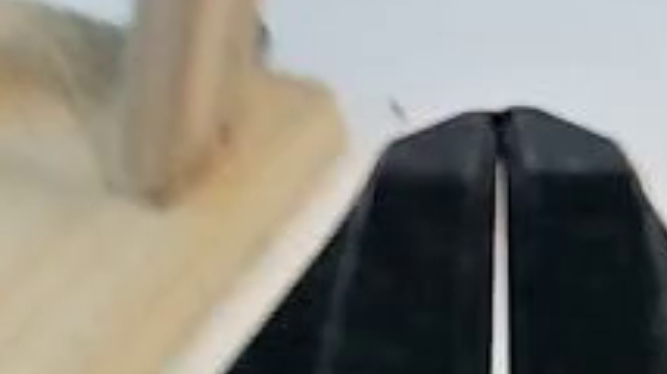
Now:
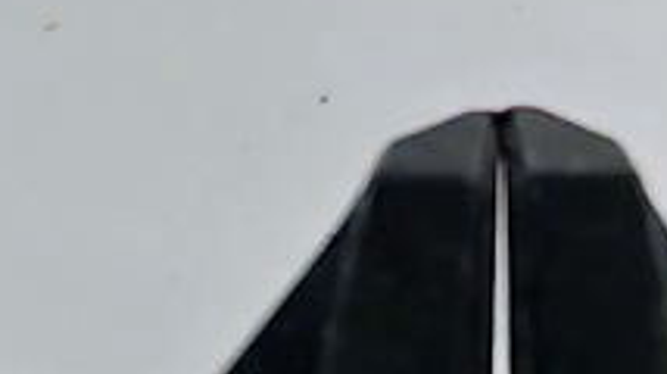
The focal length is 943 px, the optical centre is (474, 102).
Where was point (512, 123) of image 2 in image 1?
on the gripper
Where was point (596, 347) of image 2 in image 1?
on the gripper
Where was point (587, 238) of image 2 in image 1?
on the gripper
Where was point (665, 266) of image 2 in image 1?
on the gripper
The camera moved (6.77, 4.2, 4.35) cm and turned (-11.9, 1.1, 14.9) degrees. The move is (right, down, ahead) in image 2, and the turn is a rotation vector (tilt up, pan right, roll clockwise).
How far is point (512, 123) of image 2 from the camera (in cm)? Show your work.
In image 1: it moves with the camera, so can't triangulate
Estimated depth: about 9.2 cm
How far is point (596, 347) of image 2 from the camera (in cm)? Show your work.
In image 1: it moves with the camera, so can't triangulate
Estimated depth: about 6.5 cm
